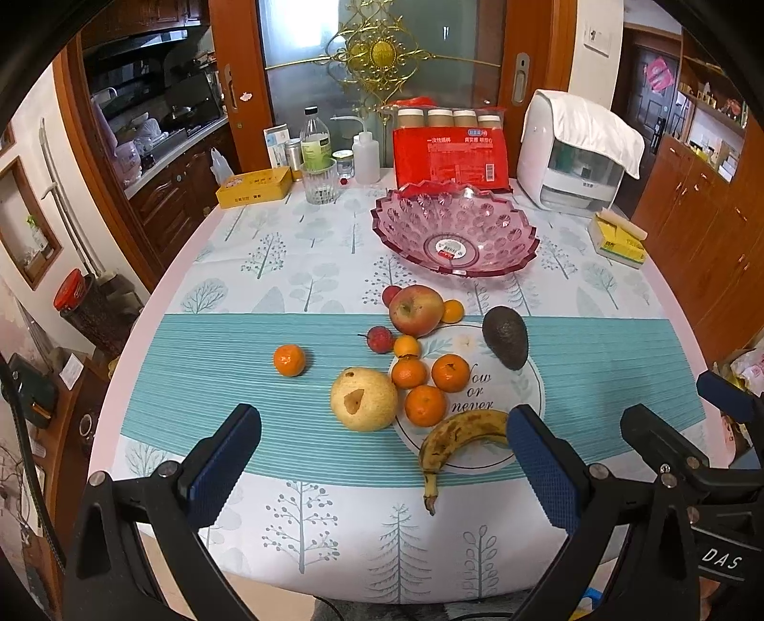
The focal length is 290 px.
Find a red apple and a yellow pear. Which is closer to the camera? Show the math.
Red apple: pixel (415, 310), depth ≈ 34.4 cm
Yellow pear: pixel (364, 399), depth ≈ 28.1 cm
Depths: 28.1 < 34.4
Closer to the camera: yellow pear
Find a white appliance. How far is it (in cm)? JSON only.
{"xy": [572, 153], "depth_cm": 46.3}
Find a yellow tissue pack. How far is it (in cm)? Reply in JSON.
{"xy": [618, 239], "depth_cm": 46.1}
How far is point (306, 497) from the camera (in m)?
0.27
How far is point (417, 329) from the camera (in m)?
0.35
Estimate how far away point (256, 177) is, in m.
0.63
